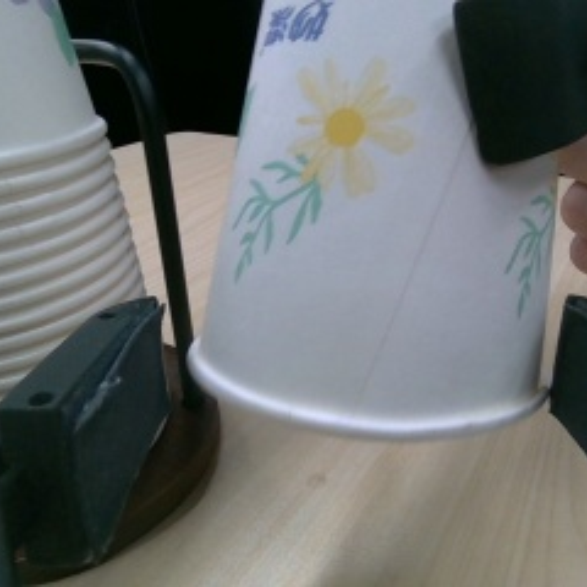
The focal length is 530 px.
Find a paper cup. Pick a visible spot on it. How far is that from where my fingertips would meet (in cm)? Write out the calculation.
Where the fingertips would meet: pixel (351, 329), depth ~ 11.4 cm
Paper cup: pixel (372, 338), depth ~ 8.3 cm
Ahead = object depth - fingertip depth = 8.3 - 11.4 = -3.1 cm
Right of the fingertips ~ 0.1 cm
Down from the fingertips ~ 0.0 cm
Straight-line distance = sqrt(ahead**2 + right**2 + down**2) = sqrt((-3.1)**2 + 0.1**2 + 0.0**2) = 3.1 cm
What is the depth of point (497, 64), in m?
0.072
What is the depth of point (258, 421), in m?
0.200
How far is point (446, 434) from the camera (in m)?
0.086
